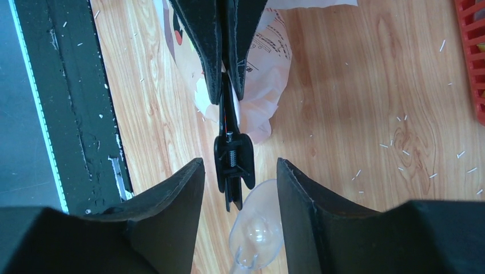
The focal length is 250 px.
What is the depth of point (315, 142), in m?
0.298
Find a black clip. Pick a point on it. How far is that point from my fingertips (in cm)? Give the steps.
Where the fingertips would meet: at (230, 165), depth ≈ 14.9 cm
Black clip: at (233, 144), depth ≈ 13.4 cm
Ahead = object depth − fingertip depth = 13.4 − 14.9 = -1.5 cm
Right of the fingertips ≈ 0.2 cm
Down from the fingertips ≈ -1.3 cm
Total distance = √(ahead² + right² + down²) = √((-1.5)² + 0.2² + (-1.3)²) = 2.0 cm
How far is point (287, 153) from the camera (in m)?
0.307
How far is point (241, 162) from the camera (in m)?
0.136
